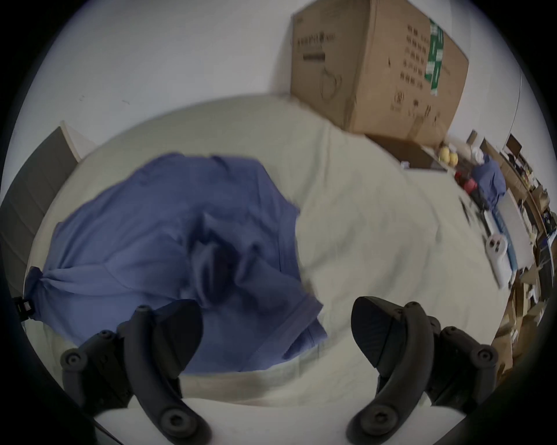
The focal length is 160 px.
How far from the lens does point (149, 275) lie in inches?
4.83

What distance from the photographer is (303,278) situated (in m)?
0.149

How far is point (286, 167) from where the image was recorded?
0.820 ft

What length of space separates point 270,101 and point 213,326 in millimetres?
702

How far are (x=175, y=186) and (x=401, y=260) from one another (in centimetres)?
29.1

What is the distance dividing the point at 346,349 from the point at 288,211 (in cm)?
15.6

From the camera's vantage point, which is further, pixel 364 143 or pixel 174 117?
pixel 174 117

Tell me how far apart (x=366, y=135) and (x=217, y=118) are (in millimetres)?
429

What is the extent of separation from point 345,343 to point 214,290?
0.121 metres

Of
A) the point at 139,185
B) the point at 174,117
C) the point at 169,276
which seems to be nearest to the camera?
the point at 169,276

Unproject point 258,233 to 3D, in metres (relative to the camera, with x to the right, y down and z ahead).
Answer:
(-0.019, 0.010, 0.155)

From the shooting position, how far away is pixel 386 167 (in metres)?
0.276

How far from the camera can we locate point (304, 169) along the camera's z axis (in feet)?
0.817

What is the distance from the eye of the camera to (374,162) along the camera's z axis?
281mm

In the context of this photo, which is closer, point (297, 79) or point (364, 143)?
point (364, 143)

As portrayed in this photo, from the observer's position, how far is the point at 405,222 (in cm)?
19.4

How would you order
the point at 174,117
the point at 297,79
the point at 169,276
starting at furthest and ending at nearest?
the point at 297,79 > the point at 174,117 > the point at 169,276

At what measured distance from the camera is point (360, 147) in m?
0.318

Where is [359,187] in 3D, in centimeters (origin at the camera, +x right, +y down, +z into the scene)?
(12.5, -5.6, 23.1)

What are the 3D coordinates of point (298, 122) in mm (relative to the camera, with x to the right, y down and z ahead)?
(54, -265, 382)

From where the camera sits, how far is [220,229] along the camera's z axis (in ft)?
0.492

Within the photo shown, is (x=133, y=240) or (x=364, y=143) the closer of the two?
(x=133, y=240)

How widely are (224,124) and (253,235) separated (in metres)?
0.367
